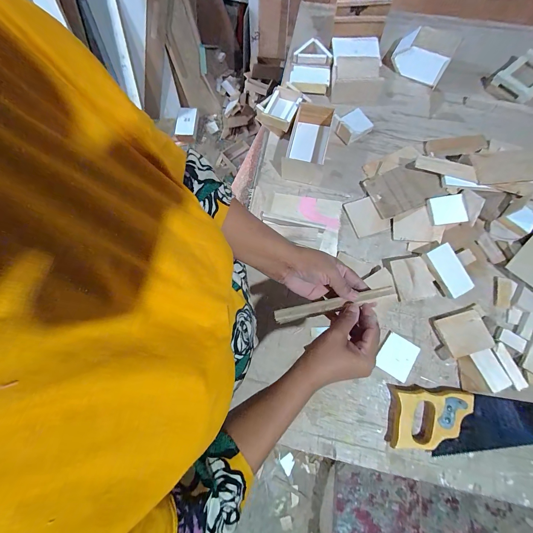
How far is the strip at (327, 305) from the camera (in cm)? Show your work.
Edge pixels: (274, 319), (394, 289)
Physical span ≈ 17.9 cm
Span in pixels = √((394 - 274)² + (319 - 289)²) = 124 px
Focal length ≈ 260 px
Depth = focal length × physical span / span in pixels = 260 × 17.9 / 124 = 37.5 cm
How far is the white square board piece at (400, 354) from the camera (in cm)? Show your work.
Edge pixels: (406, 340), (387, 374)
Physical span ≈ 7.6 cm
Span in pixels = √((406 - 387)² + (374 - 340)²) = 39 px
Depth = focal length × physical span / span in pixels = 260 × 7.6 / 39 = 50.7 cm
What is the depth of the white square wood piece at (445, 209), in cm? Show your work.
Edge pixels: (429, 214), (465, 207)
Physical span ≈ 7.7 cm
Span in pixels = √((465 - 429)² + (214 - 207)²) = 37 px
Depth = focal length × physical span / span in pixels = 260 × 7.7 / 37 = 54.1 cm
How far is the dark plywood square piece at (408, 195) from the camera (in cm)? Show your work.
Edge pixels: (373, 204), (439, 177)
Physical span ≈ 15.6 cm
Span in pixels = √((439 - 373)² + (204 - 177)²) = 71 px
Depth = focal length × physical span / span in pixels = 260 × 15.6 / 71 = 57.1 cm
